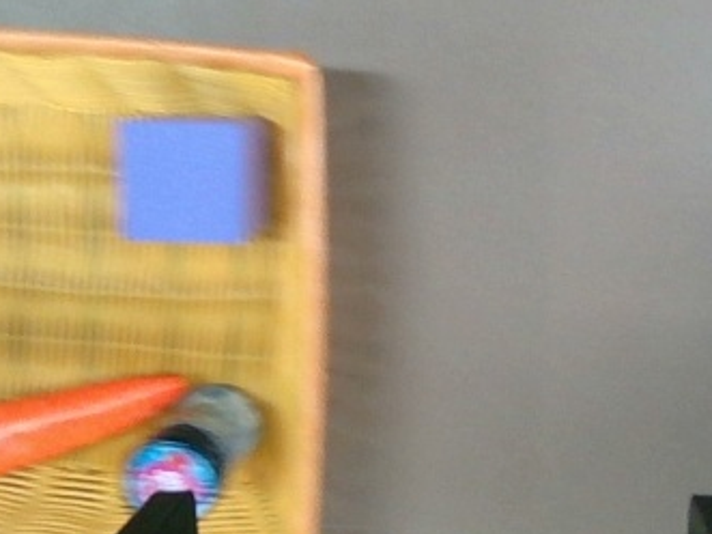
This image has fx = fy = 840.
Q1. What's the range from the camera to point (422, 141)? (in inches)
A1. 18.9 in

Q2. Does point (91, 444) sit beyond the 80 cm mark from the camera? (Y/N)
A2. N

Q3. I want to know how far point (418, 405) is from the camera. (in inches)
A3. 20.0 in

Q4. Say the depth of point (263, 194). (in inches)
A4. 17.8 in

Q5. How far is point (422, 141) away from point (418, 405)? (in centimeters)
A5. 15.9 cm

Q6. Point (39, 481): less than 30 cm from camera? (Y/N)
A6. N

